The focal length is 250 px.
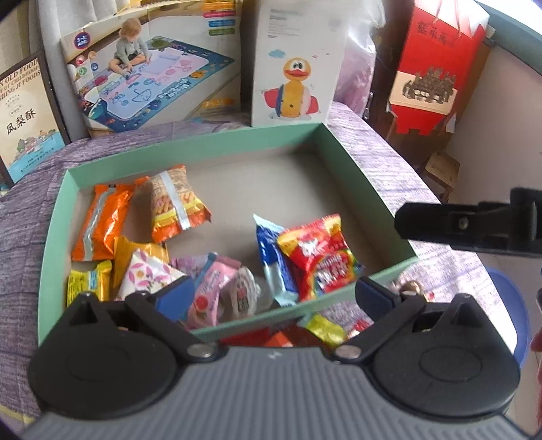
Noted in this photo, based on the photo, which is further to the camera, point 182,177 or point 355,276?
point 182,177

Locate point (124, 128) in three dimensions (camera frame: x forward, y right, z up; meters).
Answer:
(0.402, -0.284, 0.171)

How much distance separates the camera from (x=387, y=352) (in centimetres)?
5.6

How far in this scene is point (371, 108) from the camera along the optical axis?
0.804m

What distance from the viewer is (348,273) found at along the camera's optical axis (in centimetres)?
25.0

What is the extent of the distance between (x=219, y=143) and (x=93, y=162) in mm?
180

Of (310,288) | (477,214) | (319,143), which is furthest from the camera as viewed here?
(319,143)

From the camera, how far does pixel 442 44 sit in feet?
1.854

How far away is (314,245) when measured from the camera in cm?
24.5

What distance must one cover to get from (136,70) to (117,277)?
33.4 centimetres

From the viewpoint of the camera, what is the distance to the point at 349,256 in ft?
0.807

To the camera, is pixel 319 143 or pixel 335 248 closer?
pixel 335 248

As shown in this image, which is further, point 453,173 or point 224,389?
point 453,173

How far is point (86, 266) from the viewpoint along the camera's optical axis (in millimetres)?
236

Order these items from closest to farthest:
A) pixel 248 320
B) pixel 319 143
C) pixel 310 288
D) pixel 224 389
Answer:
pixel 224 389 → pixel 248 320 → pixel 310 288 → pixel 319 143

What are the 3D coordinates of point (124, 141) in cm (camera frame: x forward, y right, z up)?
(38.5, -26.8, 13.7)

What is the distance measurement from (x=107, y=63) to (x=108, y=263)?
0.325 metres

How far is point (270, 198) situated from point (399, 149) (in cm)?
79.7

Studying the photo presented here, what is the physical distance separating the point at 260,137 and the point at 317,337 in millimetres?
266

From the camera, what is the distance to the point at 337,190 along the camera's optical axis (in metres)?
0.344

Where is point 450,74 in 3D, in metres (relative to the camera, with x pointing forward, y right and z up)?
(0.664, 0.677, 0.545)

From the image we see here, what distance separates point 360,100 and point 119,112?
1.817ft

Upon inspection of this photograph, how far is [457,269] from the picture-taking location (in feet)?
0.921
